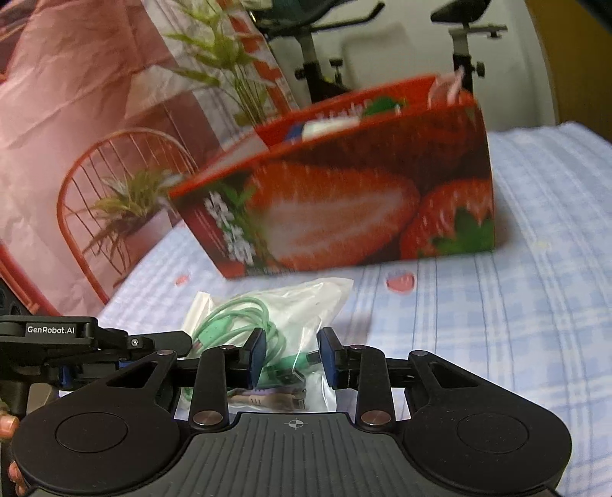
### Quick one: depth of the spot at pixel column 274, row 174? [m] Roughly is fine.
0.23 m.

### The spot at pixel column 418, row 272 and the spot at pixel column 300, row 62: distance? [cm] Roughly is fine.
120 cm.

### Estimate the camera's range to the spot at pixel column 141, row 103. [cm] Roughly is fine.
59 cm.

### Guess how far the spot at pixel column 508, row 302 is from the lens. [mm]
157 mm.

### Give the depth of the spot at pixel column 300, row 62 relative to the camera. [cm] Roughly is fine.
101 cm.

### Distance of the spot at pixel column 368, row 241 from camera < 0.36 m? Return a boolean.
True

